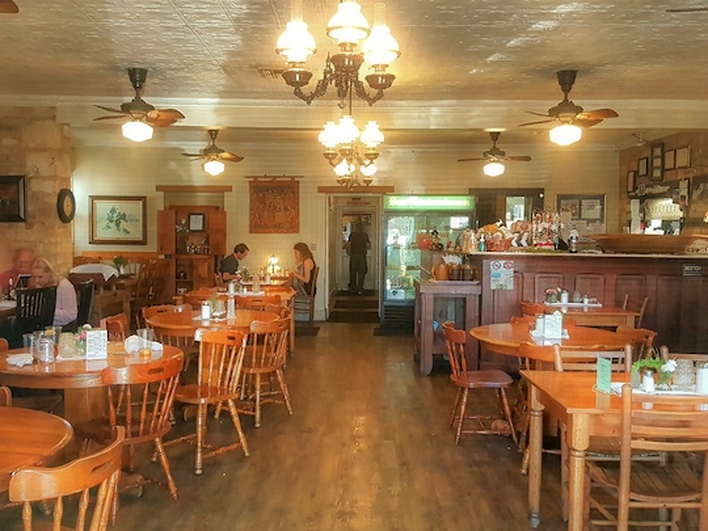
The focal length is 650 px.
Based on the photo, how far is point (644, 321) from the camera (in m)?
7.40

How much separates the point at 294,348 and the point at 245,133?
3652 millimetres

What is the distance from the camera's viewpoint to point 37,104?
8.23 metres

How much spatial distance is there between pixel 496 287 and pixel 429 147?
4942 millimetres

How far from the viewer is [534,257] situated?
7321 mm

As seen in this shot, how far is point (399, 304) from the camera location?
1076 cm

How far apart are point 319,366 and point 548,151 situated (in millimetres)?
6448

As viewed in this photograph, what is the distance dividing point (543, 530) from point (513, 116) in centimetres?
582

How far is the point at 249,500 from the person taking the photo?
394cm

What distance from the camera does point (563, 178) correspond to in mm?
11867

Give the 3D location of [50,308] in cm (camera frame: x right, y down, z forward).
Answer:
(-306, 44, 655)

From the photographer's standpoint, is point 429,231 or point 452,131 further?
point 429,231

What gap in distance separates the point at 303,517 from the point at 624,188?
9609 millimetres

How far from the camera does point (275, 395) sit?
6.44 meters

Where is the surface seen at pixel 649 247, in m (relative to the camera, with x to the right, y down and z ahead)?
(3.37, -0.21, 7.47)

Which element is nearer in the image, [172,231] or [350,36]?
[350,36]

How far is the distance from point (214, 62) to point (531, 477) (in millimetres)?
4892

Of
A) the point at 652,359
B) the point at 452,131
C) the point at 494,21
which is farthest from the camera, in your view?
the point at 452,131

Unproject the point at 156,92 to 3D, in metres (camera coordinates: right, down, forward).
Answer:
(-2.37, -2.08, 7.81)

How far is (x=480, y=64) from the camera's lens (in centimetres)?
651

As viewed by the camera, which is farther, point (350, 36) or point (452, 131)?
point (452, 131)

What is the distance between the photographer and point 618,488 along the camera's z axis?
287 centimetres

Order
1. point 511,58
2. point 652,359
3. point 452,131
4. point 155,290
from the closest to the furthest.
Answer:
point 652,359
point 511,58
point 452,131
point 155,290
